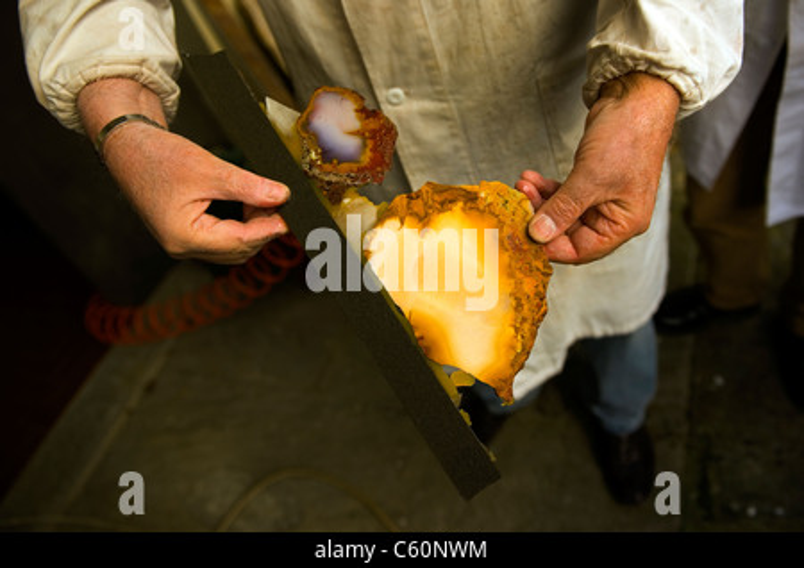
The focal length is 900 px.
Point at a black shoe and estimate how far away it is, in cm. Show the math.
Location: (694, 311)
Edge pixels: (654, 315), (758, 308)
Size in pixels = √((758 − 654)² + (315 − 308)²) = 104 px
Real size ≈ 21.4 cm
Depth = focal length × real size ÷ size in pixels = 900 × 21.4 ÷ 104 = 185.2 cm
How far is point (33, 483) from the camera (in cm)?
190.4
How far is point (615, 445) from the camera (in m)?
1.668
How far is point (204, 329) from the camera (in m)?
2.133
